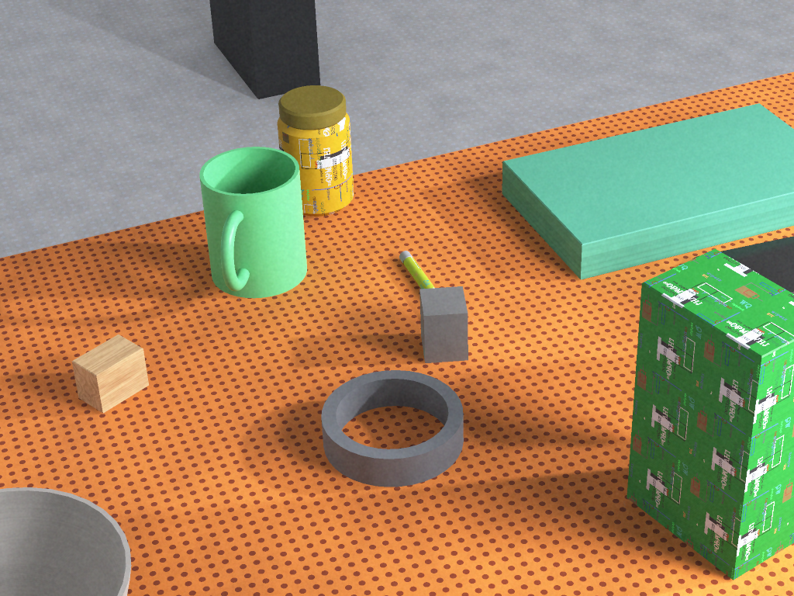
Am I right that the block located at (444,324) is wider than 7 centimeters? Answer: no
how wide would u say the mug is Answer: about 7.5 centimeters
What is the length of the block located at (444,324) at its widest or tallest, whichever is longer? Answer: about 5.3 centimeters
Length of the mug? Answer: about 12.0 centimeters
